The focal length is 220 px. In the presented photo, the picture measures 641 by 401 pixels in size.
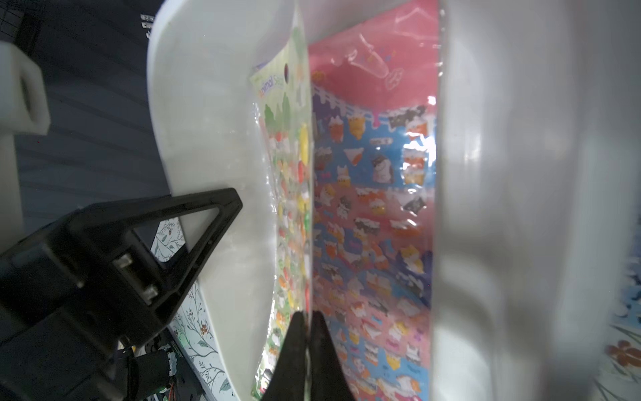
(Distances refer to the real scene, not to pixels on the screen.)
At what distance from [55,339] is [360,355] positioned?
212 millimetres

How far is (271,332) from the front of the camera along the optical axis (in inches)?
7.18

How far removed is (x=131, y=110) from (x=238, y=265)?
0.541m

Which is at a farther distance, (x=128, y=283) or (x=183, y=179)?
(x=183, y=179)

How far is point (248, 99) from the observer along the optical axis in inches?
5.82

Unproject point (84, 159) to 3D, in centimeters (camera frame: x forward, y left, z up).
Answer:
(47.4, 47.6, 7.4)

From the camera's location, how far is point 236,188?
158mm

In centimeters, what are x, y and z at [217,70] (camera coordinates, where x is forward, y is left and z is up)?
(12.4, 5.1, 6.5)

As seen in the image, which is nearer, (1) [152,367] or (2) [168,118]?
(2) [168,118]

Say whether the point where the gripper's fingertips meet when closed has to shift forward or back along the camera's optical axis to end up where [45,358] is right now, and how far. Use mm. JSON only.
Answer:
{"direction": "back", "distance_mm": 22}

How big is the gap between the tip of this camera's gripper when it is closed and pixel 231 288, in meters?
0.088

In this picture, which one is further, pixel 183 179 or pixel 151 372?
pixel 151 372

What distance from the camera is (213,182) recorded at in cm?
14.7

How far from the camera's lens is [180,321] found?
43.9 centimetres

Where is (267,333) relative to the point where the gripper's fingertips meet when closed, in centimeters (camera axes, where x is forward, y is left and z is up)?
(8.8, 3.6, -5.3)

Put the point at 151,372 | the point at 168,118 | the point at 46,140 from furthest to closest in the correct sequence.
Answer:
the point at 46,140 → the point at 151,372 → the point at 168,118

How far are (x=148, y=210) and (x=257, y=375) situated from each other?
5.66 inches

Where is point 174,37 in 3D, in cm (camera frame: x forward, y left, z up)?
(9.8, 5.9, 6.5)

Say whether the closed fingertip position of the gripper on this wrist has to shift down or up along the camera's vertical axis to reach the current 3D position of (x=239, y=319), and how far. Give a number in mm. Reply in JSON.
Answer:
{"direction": "down", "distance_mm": 34}

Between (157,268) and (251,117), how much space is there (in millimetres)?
101

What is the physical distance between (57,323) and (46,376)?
1.6 cm

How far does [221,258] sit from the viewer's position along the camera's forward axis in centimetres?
15.4

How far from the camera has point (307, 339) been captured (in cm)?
7.6

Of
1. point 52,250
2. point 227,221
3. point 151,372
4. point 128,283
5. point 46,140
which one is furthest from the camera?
point 46,140

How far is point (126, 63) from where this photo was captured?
1.564ft

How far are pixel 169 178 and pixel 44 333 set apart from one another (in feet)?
0.248

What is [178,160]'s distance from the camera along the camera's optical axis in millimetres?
131
